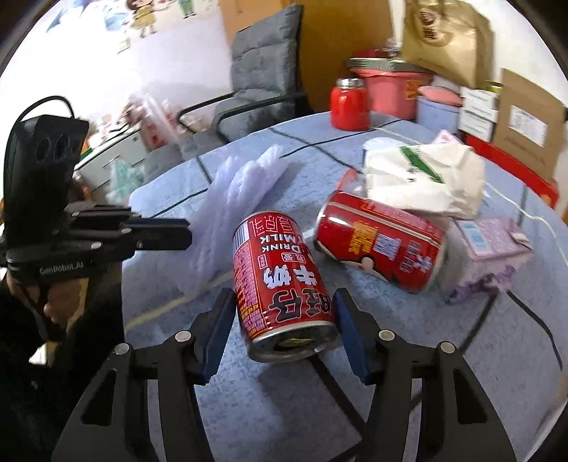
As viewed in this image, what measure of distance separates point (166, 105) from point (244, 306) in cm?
133.4

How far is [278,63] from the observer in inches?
16.92

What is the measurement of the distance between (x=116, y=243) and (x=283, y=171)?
218 mm

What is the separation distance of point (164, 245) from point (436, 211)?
0.610 ft

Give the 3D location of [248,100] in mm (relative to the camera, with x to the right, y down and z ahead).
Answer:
(-110, -457, 610)

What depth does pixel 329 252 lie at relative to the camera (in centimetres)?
14.7

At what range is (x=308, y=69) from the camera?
58.4cm

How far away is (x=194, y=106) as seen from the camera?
0.750 m

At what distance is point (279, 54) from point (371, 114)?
28.0cm

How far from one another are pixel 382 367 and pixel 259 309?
5.7 centimetres

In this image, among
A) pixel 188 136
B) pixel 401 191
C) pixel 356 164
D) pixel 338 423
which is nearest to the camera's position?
pixel 338 423

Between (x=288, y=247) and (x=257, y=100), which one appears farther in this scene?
(x=257, y=100)

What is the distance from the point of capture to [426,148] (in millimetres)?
117

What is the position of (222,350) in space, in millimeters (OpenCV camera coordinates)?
(-26, 49, 85)

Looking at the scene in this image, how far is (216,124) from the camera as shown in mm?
394

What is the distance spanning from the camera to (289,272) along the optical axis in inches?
4.11

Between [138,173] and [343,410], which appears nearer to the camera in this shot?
[343,410]

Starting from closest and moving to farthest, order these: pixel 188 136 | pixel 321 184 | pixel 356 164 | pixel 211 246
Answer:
pixel 211 246 → pixel 321 184 → pixel 356 164 → pixel 188 136

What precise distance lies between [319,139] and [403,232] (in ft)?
0.908

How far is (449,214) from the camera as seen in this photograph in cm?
11.1

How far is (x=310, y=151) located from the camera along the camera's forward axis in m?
0.307

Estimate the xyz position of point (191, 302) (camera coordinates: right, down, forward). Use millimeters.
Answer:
(-71, 50, 159)

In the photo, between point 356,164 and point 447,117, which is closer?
point 356,164
